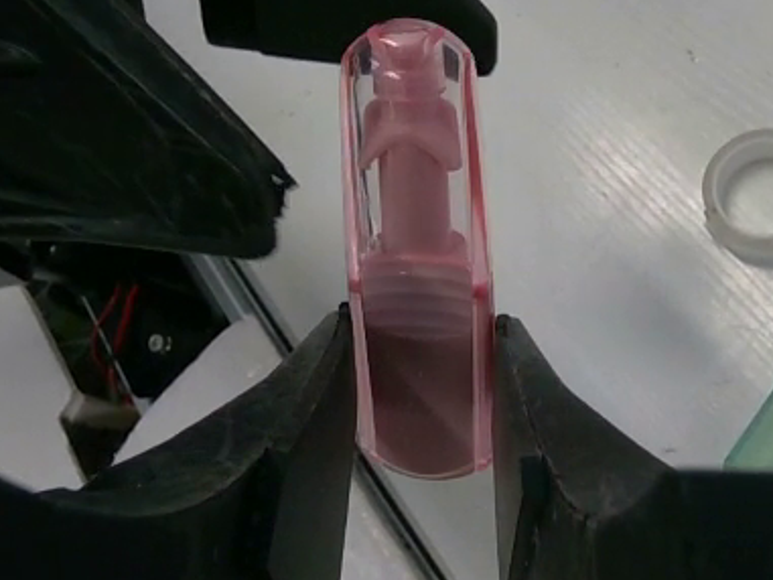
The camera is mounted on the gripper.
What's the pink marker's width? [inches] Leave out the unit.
0.9

